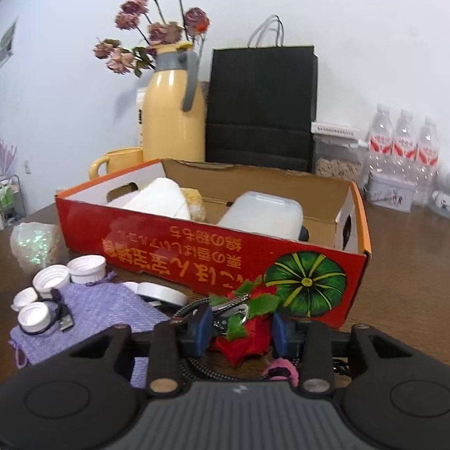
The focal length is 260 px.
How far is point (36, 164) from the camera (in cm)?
109.1
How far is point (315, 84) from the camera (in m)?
0.46
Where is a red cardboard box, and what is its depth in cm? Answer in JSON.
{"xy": [185, 251], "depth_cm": 20.3}
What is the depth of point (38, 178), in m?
1.14
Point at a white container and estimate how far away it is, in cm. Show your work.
Pixel: (262, 214)
Opposite edges: (230, 207), (303, 222)
Apparent size = √((303 − 230)² + (222 − 207)²) = 75 px
Actual size ≈ 6.5 cm
Distance from the camera = focal length × actual size / apparent size = 260 × 6.5 / 75 = 22.5 cm
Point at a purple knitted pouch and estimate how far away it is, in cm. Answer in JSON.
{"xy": [101, 317], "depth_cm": 15.9}
